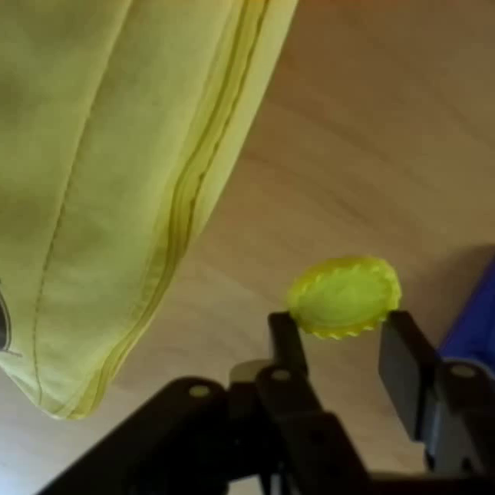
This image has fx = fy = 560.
Operator: In the camera's view, should the gripper head left or right to get from the yellow disc to the yellow banana-shaped pouch? Return JSON.
Robot: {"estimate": "left"}
Operator: In a mirrored, selfie-style preview of this shot, which way from the yellow disc is the yellow banana-shaped pouch: left or right? Return JSON.
Robot: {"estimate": "right"}
